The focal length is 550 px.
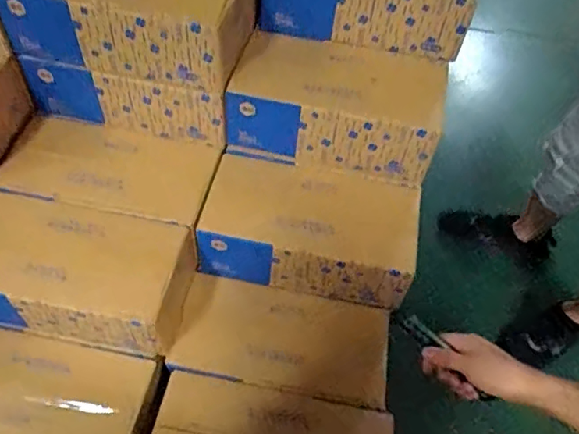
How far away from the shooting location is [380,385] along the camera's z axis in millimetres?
786

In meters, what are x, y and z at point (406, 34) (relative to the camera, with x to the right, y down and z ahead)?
(0.185, -0.287, 0.860)

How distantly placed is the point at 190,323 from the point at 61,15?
1.587ft

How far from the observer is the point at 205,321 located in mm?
841

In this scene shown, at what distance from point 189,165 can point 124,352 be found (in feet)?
1.02

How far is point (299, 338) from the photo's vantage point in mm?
810

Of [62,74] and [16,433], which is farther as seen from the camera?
[62,74]

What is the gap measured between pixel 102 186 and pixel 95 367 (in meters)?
0.27

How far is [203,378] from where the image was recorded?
31.18 inches

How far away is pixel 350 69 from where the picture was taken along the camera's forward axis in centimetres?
83.5

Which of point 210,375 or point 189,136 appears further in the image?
point 189,136

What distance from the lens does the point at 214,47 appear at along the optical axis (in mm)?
760

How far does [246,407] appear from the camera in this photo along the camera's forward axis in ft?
2.53

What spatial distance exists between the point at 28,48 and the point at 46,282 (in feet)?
1.13

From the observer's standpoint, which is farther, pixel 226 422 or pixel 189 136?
pixel 189 136

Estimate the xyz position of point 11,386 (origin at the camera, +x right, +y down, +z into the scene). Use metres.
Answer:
(-0.396, 0.242, 0.778)

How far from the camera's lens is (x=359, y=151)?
2.798 feet

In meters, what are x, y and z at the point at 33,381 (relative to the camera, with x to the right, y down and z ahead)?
(-0.368, 0.236, 0.784)

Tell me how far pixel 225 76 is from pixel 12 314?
18.09 inches

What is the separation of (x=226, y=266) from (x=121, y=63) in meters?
0.34

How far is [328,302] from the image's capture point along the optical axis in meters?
0.84
